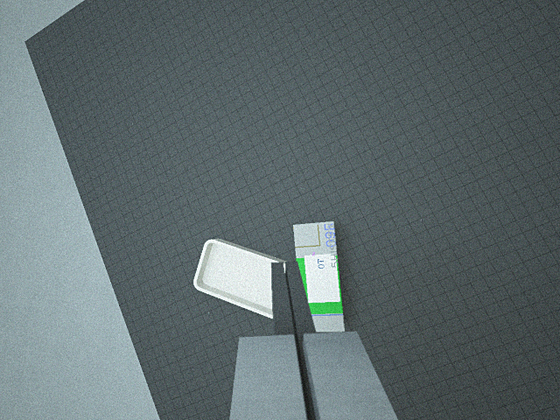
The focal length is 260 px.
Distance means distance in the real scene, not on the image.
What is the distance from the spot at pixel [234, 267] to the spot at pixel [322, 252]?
About 10.9cm
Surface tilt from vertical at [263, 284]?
About 90°
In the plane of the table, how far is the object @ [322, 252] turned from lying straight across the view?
About 85°
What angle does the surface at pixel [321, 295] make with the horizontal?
About 0°
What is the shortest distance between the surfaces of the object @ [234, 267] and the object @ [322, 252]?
About 0.4cm
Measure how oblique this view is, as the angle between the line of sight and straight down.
About 11°
